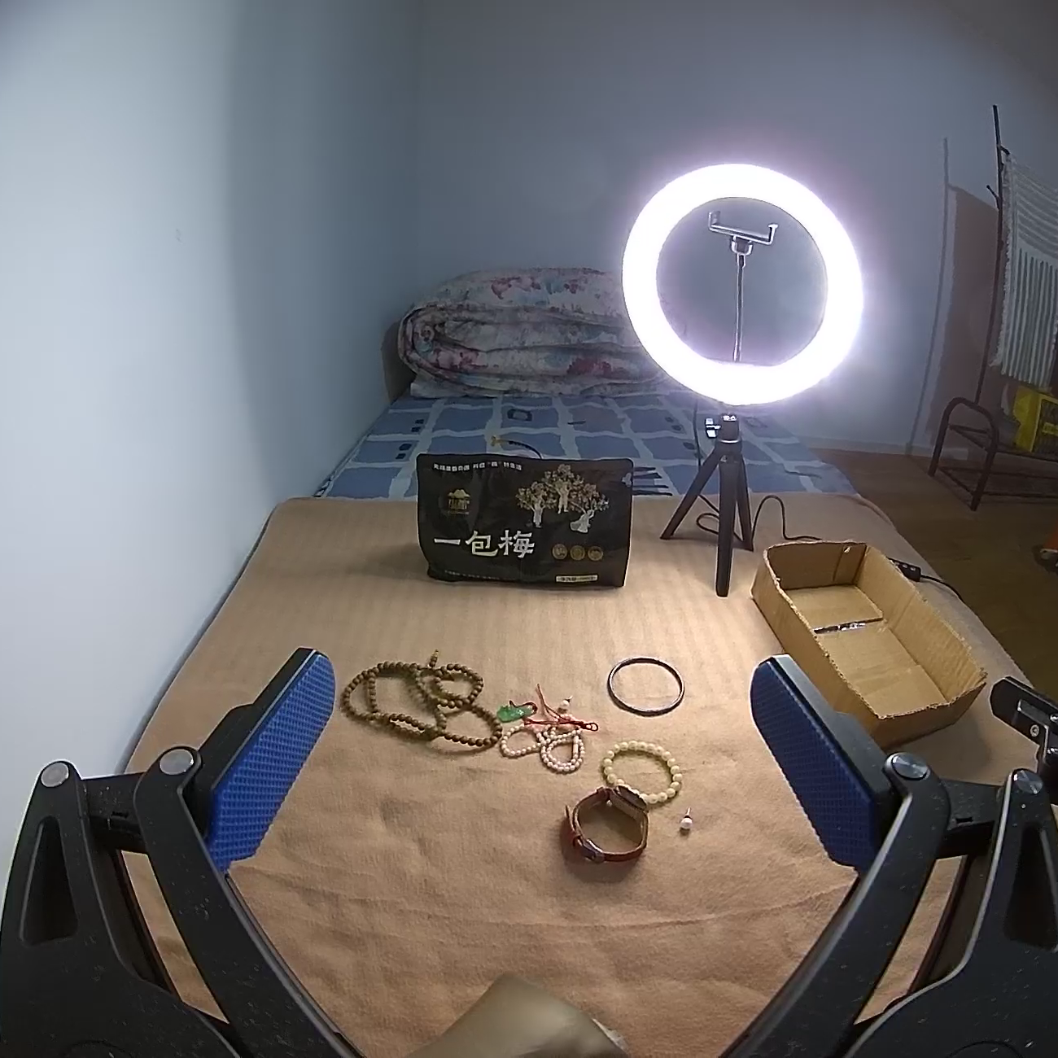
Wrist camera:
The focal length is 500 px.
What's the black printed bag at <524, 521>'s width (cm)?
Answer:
I'd say 14.5 cm.
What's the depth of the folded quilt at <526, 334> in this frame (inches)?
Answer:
It's 48.1 in away.
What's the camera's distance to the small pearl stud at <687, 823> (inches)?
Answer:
Somewhere near 12.2 in.
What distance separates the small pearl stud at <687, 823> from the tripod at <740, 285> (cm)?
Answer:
Just about 50.8 cm.
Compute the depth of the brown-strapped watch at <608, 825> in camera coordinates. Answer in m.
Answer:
0.314 m.
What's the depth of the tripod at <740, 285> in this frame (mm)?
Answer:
Roughly 464 mm from the viewpoint.
